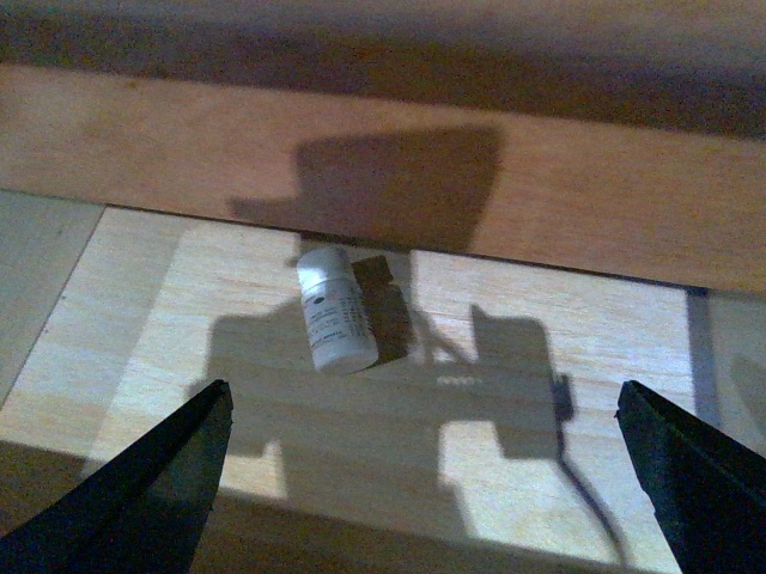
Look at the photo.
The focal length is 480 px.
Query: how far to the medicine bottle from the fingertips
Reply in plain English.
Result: Around 110mm to the medicine bottle.
